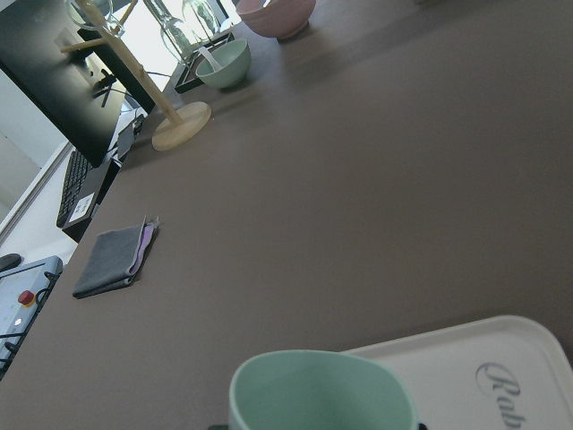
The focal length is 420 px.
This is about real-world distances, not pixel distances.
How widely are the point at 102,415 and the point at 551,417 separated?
44.2 cm

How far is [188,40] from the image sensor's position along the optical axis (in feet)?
3.742

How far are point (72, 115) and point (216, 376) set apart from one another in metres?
0.703

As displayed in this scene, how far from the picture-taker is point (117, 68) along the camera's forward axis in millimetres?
1057

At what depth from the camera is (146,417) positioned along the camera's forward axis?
442 mm

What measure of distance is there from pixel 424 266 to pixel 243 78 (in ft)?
2.246

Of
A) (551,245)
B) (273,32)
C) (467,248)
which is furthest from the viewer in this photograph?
(273,32)

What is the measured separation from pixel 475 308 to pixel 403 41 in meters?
0.532

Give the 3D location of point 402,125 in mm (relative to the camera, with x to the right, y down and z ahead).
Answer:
(158, -126, 571)

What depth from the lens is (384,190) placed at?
1.655 ft

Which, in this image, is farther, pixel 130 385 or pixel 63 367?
pixel 63 367

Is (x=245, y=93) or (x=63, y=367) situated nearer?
(x=63, y=367)

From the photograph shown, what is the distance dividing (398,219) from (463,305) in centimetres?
12.8

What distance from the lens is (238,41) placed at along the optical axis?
95.1 cm

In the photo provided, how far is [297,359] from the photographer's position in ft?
0.577

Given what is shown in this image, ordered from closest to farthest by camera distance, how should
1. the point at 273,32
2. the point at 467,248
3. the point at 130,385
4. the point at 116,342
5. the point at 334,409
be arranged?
the point at 334,409 → the point at 467,248 → the point at 130,385 → the point at 116,342 → the point at 273,32

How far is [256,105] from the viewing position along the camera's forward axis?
2.704ft

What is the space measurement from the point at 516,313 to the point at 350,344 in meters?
0.143

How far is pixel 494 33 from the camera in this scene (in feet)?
2.016

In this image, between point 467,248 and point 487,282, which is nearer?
point 487,282

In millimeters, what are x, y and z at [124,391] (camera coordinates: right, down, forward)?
(-187, 201, 479)

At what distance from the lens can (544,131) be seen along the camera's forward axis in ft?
1.481

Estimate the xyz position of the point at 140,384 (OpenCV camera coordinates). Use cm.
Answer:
(-16.8, 19.2, 47.7)
